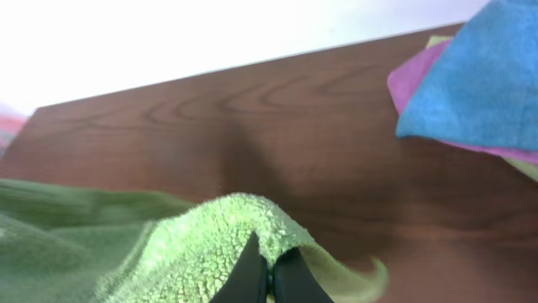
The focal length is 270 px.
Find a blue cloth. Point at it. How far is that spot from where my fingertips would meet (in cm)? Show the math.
Where the fingertips would meet: at (265, 250), depth ≈ 9.5 cm
Blue cloth: at (473, 105), depth ≈ 30.1 cm
Ahead = object depth - fingertip depth = 30.1 - 9.5 = 20.6 cm
Right of the fingertips ≈ 23.1 cm
Down from the fingertips ≈ -8.5 cm
Straight-line distance = √(ahead² + right² + down²) = √(20.6² + 23.1² + (-8.5)²) = 32.1 cm
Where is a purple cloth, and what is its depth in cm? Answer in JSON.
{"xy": [406, 77], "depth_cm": 36.9}
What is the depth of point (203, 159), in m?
0.476
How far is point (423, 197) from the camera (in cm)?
31.7
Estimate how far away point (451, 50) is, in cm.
31.6
